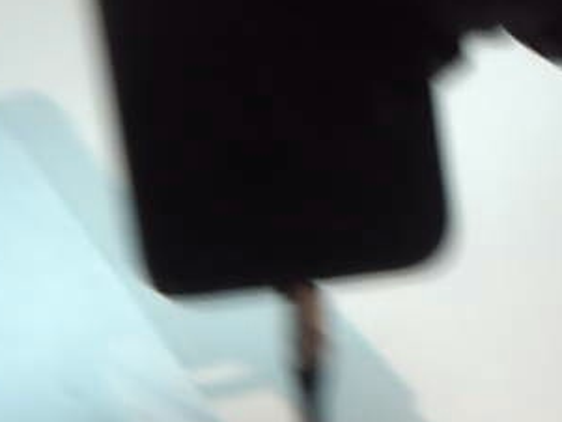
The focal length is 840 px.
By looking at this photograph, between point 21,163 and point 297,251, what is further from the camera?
point 21,163

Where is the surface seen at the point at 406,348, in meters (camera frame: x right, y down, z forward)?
(0.067, 0.074, 0.449)

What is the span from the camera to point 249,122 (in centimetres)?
19.7

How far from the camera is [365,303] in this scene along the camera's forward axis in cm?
45.4

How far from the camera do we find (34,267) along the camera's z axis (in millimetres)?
334

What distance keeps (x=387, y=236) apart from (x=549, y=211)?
457 mm

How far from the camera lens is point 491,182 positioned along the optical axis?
613 millimetres

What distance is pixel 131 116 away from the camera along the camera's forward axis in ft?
0.625

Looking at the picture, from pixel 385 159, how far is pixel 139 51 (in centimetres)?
6.3

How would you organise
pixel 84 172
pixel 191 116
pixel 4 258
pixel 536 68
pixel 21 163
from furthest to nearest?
pixel 536 68 → pixel 84 172 → pixel 21 163 → pixel 4 258 → pixel 191 116

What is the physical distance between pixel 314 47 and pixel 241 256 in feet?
0.168

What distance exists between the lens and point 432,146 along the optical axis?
208mm

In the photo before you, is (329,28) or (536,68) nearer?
(329,28)

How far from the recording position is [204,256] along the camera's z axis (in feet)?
0.641

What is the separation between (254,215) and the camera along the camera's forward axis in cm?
19.9

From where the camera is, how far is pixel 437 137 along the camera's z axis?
8.25 inches

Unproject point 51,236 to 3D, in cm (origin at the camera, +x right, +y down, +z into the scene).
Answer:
(-9.4, 1.1, 34.9)

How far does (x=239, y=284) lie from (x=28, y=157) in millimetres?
204

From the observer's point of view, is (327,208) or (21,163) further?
(21,163)

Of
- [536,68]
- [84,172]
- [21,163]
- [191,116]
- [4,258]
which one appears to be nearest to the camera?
[191,116]

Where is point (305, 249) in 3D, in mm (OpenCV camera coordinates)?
(6, 9, 201)

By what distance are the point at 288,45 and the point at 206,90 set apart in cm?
2.2

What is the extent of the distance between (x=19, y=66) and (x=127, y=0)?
0.265 metres
